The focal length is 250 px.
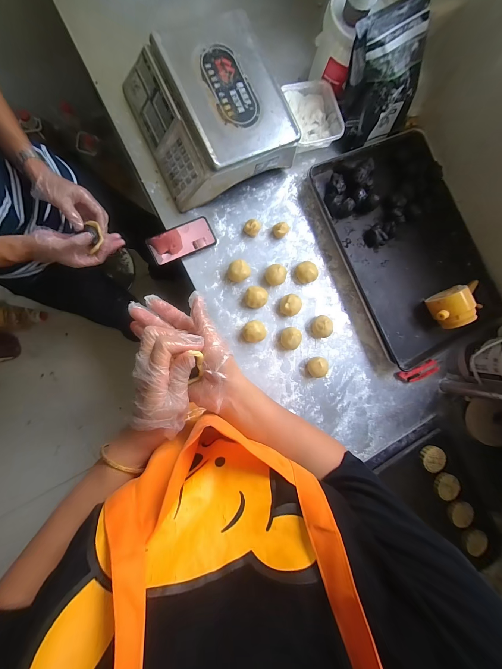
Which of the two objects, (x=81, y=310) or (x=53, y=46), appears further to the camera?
(x=53, y=46)

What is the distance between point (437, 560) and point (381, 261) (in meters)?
0.678

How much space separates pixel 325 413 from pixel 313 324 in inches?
9.77

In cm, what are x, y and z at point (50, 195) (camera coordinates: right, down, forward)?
(-42.8, -29.7, 54.2)

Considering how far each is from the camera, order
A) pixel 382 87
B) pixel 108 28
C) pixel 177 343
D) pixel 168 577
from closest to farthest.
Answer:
pixel 168 577 < pixel 177 343 < pixel 382 87 < pixel 108 28

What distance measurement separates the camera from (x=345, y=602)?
16.4 cm

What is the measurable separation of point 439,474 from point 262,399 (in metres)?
0.695

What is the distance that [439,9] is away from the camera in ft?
1.812

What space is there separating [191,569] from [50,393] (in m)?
1.577

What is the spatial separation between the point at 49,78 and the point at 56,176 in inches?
39.56

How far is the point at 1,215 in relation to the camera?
0.550 metres

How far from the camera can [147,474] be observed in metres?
0.269

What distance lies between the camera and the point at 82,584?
190 mm

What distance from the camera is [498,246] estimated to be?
0.950 metres

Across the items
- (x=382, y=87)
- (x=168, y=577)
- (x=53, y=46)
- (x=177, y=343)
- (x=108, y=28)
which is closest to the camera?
(x=168, y=577)

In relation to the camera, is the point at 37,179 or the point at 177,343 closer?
the point at 177,343

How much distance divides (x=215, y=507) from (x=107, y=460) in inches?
5.69

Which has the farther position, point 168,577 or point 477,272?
point 477,272

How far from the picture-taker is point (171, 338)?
290 mm

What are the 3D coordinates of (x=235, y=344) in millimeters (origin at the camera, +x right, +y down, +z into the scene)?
(-42, 26, 670)

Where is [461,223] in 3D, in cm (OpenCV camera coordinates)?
(61.3, -32.4, 74.1)

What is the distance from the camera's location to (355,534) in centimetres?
22.1

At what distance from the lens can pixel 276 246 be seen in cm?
69.9
